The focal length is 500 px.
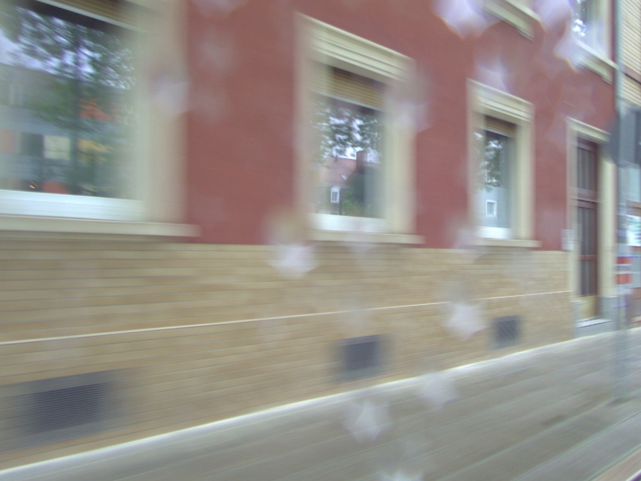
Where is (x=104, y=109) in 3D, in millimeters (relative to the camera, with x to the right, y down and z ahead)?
(-1740, -1024, 4126)

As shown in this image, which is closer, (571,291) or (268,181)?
(268,181)

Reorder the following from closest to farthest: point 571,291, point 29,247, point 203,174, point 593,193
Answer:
point 29,247 → point 203,174 → point 571,291 → point 593,193

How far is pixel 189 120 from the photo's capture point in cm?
403

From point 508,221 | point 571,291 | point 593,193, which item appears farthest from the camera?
point 593,193

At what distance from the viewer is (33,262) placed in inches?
132

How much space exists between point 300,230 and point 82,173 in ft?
6.03

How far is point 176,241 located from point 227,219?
0.48 meters

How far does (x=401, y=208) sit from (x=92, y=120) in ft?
10.3

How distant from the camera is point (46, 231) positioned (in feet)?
10.9

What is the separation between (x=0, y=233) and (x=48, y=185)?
55cm

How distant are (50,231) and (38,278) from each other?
1.01 feet

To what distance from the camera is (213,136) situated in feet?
13.5

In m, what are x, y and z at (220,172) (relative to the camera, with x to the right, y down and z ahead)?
(-0.83, -0.54, 4.17)

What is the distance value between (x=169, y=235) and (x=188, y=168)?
21.9 inches

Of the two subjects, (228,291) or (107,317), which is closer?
(107,317)

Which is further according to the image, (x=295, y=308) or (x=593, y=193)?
(x=593, y=193)

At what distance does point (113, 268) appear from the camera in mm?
3673

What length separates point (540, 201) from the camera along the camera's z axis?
7.25m

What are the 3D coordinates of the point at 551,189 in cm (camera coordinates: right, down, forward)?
(357, -75, 746)

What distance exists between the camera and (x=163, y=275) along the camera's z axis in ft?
12.7

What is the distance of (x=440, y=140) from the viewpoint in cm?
589

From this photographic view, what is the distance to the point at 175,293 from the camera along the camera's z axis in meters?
3.93
